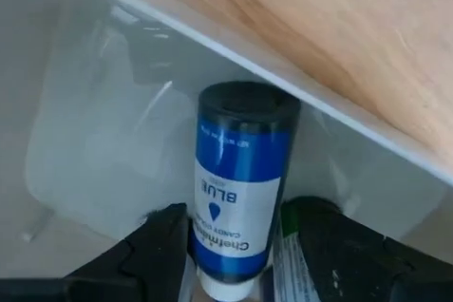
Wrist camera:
To be aimed dead at the blue bottle @ (238, 184), I should move in my camera view up.
The blue bottle @ (238, 184) appears at a camera distance of 9 cm.
